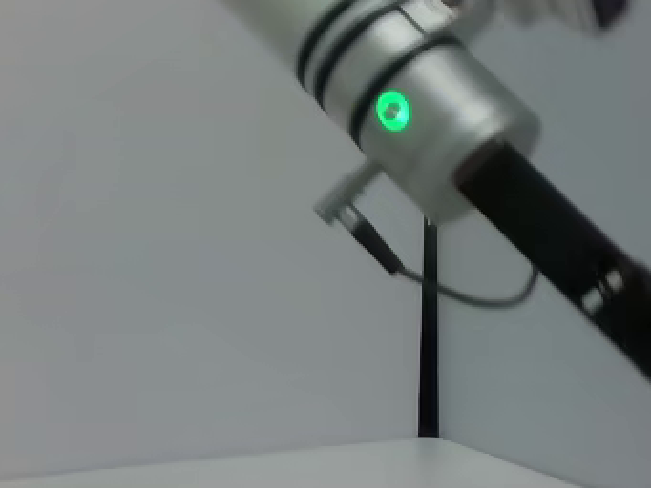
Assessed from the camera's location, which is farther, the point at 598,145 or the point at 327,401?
the point at 327,401

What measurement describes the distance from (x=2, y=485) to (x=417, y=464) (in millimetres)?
313

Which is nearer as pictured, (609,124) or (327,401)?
(609,124)

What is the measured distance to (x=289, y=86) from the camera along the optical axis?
939 millimetres

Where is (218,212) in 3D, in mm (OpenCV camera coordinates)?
(-85, -25, 917)

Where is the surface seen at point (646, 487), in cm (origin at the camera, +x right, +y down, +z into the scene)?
(21.7, 16.5, 79.1)

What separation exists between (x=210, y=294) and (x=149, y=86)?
170mm

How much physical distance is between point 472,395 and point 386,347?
8.4cm

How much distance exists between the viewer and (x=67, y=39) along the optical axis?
0.85 m

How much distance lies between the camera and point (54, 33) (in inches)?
33.39

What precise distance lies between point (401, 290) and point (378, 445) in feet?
0.44

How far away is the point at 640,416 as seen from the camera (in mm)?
794

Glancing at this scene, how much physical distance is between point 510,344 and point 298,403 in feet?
0.60

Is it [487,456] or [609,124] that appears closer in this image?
[609,124]

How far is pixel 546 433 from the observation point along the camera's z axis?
2.905 feet

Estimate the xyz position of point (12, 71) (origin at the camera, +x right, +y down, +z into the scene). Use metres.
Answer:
(-0.226, -0.125, 0.836)

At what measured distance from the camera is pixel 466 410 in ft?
3.21

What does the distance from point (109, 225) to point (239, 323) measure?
13.4 cm

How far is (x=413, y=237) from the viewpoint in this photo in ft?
3.29

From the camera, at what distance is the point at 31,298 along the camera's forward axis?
852mm

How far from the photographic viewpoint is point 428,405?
3.351ft
